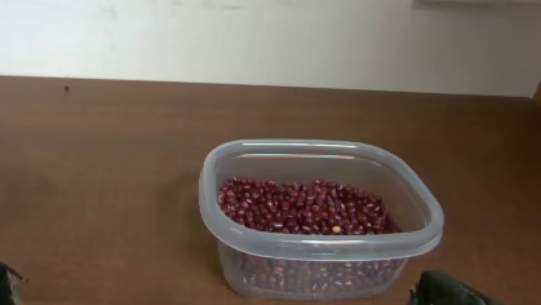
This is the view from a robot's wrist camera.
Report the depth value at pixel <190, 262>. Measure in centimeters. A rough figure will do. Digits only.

32

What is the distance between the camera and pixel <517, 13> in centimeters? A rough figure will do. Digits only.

65

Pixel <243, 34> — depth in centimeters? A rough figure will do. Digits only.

59

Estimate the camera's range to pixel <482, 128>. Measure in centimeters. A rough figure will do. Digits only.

60

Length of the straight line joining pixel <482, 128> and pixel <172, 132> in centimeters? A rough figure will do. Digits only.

42

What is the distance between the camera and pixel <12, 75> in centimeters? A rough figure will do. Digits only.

56

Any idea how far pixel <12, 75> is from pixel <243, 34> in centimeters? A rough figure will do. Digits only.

34

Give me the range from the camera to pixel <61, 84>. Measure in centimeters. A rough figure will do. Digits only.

55

